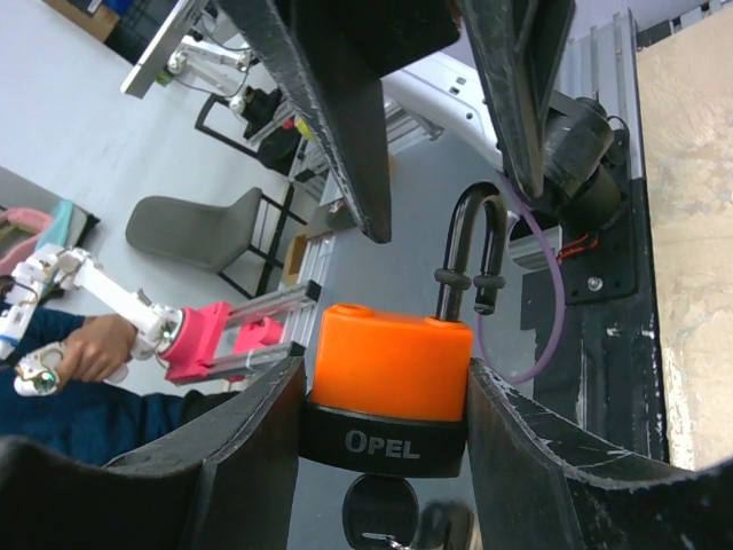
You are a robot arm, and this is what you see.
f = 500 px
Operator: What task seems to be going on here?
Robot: A gripper is holding an open padlock, perhaps to move it or lock it.
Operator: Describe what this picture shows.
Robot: Black gripper fingers hold an orange and black padlock with an open shackle above a grey surface, with a person's hand on a white and pink device, a chair and robot equipment in the background.
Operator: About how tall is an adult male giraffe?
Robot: About 5 to 5.5 metres
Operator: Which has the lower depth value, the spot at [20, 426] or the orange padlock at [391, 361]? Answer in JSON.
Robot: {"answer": "orange padlock at [391, 361]"}
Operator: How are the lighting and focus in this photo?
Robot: Bright and mostly clear
